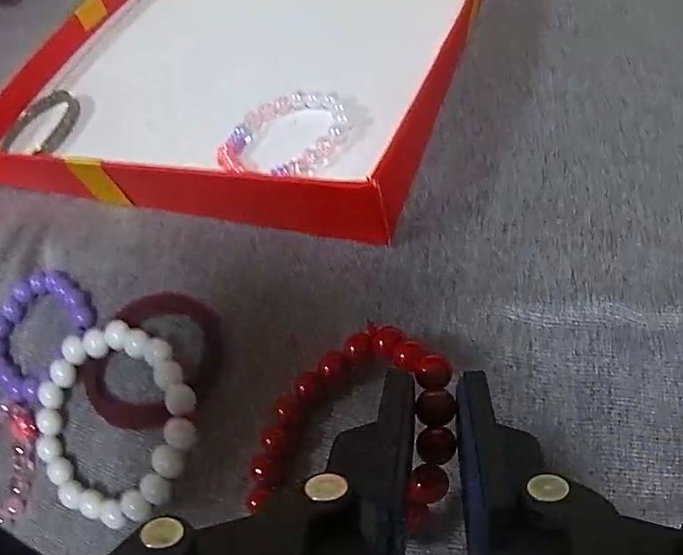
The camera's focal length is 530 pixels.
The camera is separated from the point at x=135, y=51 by 30 cm.
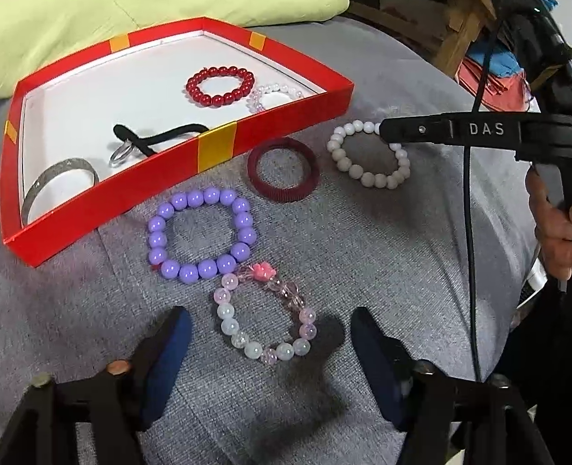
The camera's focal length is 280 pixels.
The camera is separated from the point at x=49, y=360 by 9 cm.
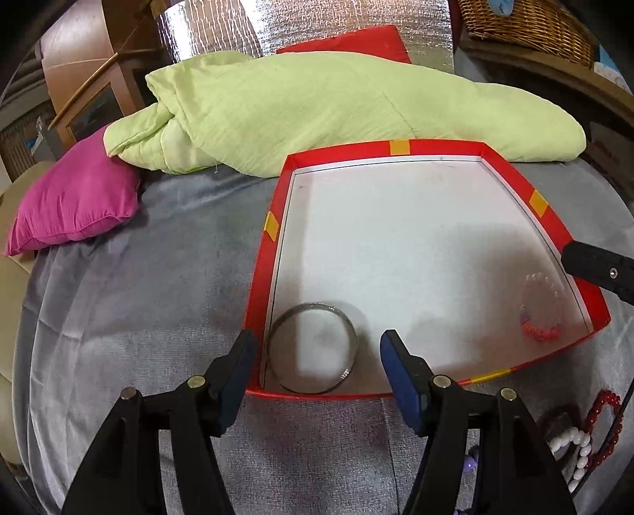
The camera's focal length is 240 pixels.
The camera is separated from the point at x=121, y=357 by 17 cm.
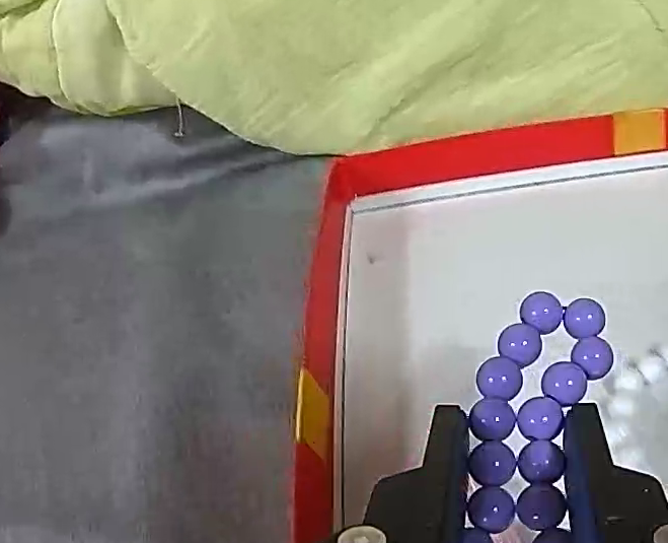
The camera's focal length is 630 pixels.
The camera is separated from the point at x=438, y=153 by 27 cm.
